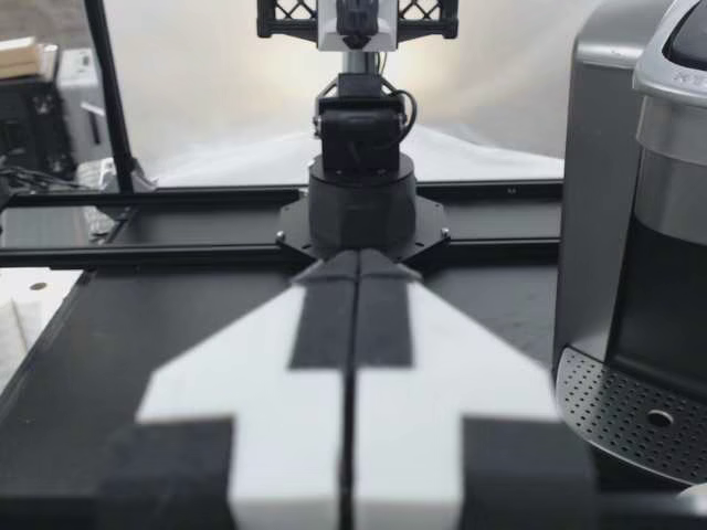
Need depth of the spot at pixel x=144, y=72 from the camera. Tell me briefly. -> Looking through the camera, the spot at pixel x=144, y=72 is about 101.8 cm away.
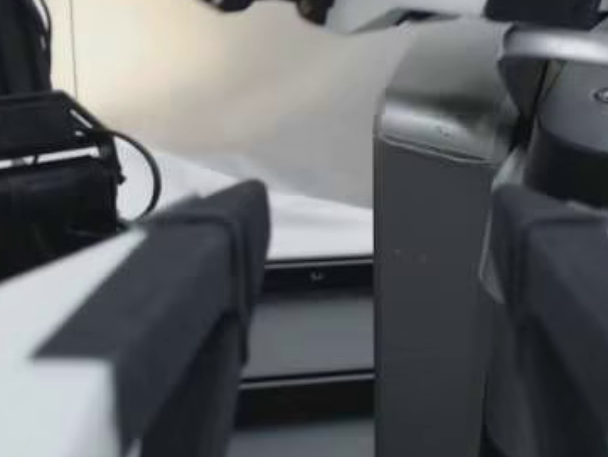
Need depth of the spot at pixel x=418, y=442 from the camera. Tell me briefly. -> Looking through the camera, the spot at pixel x=418, y=442 is about 47.5 cm away.
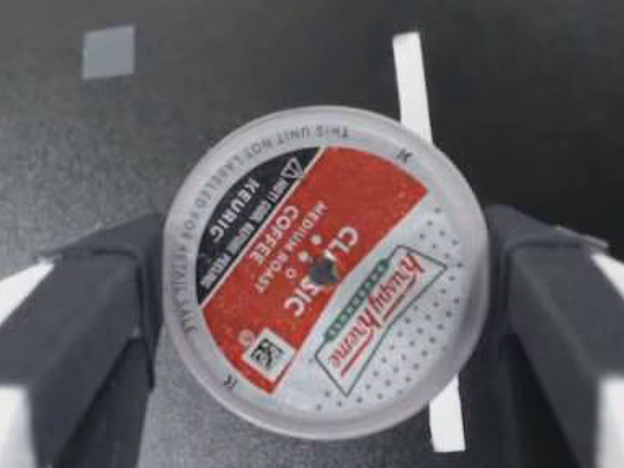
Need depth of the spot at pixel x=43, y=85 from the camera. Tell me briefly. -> Looking through the camera, the spot at pixel x=43, y=85 is about 37.3 cm away.
